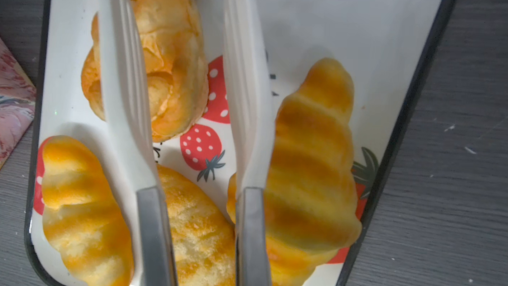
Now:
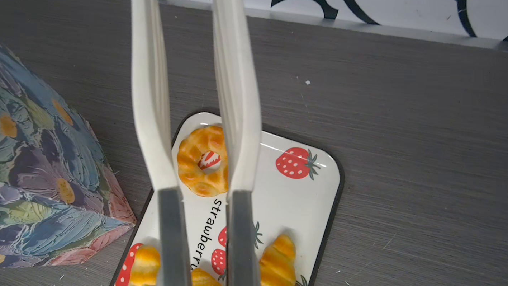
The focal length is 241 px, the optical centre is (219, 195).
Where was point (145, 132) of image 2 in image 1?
moved
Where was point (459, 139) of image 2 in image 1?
out of view
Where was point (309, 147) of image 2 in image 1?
out of view
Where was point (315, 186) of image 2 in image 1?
out of view
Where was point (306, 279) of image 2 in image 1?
[376, 155]
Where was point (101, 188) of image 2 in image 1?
out of view
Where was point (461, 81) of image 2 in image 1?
out of view
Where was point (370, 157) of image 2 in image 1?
out of view
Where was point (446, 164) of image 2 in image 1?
out of view
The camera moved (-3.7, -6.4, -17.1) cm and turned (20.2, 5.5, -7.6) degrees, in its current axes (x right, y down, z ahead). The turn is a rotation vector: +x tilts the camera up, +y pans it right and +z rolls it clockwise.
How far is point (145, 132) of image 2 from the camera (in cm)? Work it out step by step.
In image 1: it moved, so can't triangulate
Depth ≈ 7.6 cm
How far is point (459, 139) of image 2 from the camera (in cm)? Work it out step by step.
In image 1: out of view, so can't triangulate
Depth ≈ 35.1 cm
